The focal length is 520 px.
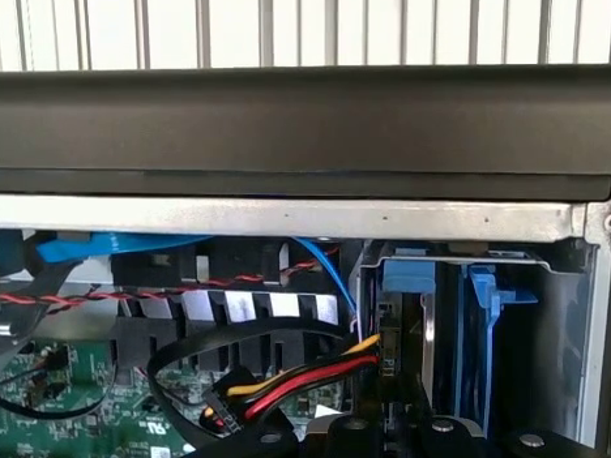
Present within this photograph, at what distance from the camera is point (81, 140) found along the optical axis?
15.9cm

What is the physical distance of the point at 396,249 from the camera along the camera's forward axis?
6.47 inches

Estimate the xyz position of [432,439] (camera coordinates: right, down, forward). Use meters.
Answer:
(0.025, 0.041, 0.096)

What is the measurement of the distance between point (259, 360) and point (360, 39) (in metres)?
0.196

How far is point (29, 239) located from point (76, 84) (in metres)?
0.071

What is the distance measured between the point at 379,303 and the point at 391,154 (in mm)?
52

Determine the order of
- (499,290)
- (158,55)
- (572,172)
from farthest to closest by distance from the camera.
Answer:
1. (158,55)
2. (499,290)
3. (572,172)

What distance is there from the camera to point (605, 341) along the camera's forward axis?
13.8cm

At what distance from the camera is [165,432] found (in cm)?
34.3

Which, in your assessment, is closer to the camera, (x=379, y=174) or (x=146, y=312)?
(x=379, y=174)

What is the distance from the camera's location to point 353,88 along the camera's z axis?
143mm

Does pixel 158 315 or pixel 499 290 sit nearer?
pixel 499 290

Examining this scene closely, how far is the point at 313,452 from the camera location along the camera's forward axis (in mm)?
98

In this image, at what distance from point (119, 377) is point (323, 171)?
26.3cm

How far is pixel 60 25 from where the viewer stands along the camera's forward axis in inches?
13.53

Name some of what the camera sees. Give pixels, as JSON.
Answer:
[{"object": "cables", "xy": [298, 385]}]

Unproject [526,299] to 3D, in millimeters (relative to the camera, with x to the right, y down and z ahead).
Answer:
(82, 26, 184)

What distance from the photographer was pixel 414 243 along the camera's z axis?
16.5 cm
